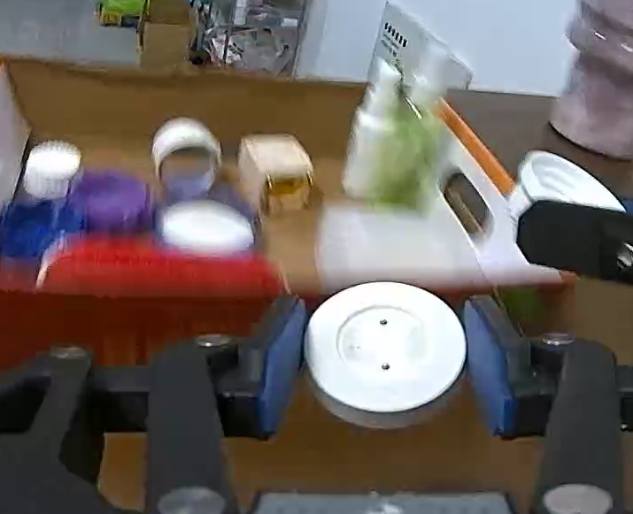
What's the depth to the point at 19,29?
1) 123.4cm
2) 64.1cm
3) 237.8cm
3
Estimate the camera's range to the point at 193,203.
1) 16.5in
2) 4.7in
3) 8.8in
1
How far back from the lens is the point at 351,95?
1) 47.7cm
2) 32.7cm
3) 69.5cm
1
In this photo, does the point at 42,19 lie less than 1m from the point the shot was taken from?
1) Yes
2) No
2
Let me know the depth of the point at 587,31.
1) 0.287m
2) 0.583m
2
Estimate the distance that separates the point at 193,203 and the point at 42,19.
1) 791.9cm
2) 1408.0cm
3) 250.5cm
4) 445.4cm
3
